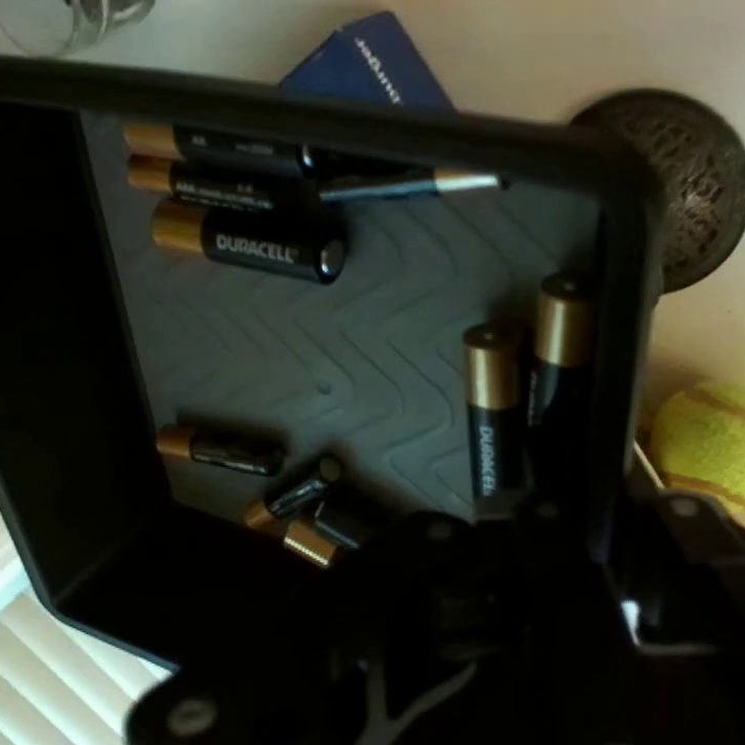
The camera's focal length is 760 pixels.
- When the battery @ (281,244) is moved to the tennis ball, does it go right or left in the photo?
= right
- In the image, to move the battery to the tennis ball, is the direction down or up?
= down
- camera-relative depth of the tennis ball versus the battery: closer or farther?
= farther
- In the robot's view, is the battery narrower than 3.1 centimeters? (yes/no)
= Yes.
